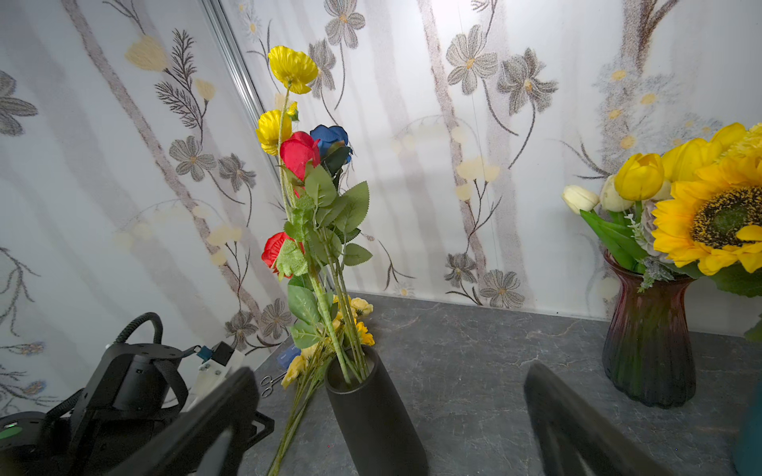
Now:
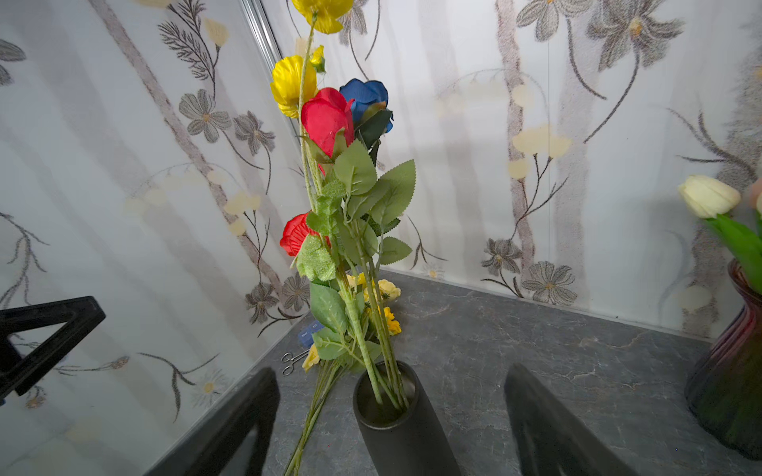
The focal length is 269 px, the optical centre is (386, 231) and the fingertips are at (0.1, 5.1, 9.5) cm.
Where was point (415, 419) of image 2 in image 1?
[374, 385]
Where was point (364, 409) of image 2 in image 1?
[335, 386]
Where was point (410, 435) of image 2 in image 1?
[370, 398]
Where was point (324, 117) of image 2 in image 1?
[297, 152]
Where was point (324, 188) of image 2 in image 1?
[297, 202]
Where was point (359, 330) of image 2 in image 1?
[328, 319]
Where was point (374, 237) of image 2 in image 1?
[339, 243]
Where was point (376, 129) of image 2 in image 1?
[338, 161]
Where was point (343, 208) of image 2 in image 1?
[313, 217]
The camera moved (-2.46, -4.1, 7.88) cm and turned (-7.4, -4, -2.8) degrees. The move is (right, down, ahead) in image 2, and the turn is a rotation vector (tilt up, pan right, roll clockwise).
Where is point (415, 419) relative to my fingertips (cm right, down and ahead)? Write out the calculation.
Match in image 1: (374, 385)
Lens distortion: small
Corrected for the turn = (374, 385) rotated by (7.4, 4, 2.8) degrees = (387, 341)
Parallax in y = 341 - 419 = -78 px
Pixels from centre = 341 - 231 = 110 px
Depth = (focal length × move down - pixels from centre × move ahead) / parallax = (269 × (-4.1) - 110 × 7.88) / (-78) = (-1102.9 - 866.8) / (-78) = -1969.7 / (-78) = 25.3 cm
Right of the camera ≈ 2.7 cm
Down from the camera ≈ 16.5 cm
Offset = (right, down, depth) - fingertips = (2.7, 16.5, 25.3) - (0.1, 5.1, 9.5) = (2.6, 11.4, 15.8) cm
Would closing now pinch that exact spot? no
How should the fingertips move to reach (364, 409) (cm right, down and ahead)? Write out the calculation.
Match in image 1: (335, 386)
Lens distortion: small
Corrected for the turn = (335, 386) rotated by (7.4, 4, 2.8) degrees = (351, 339)
Parallax in y = 339 - 409 = -70 px
Pixels from centre = 339 - 231 = 108 px
Depth = (focal length × move down - pixels from centre × move ahead) / parallax = (269 × (-4.1) - 108 × 7.88) / (-70) = (-1102.9 - 851.04) / (-70) = -1953.94 / (-70) = 27.9 cm
Right of the camera ≈ -2.3 cm
Down from the camera ≈ 17.3 cm
Offset = (right, down, depth) - fingertips = (-2.3, 17.3, 27.9) - (0.1, 5.1, 9.5) = (-2.4, 12.2, 18.4) cm
Would closing now pinch that exact spot? no
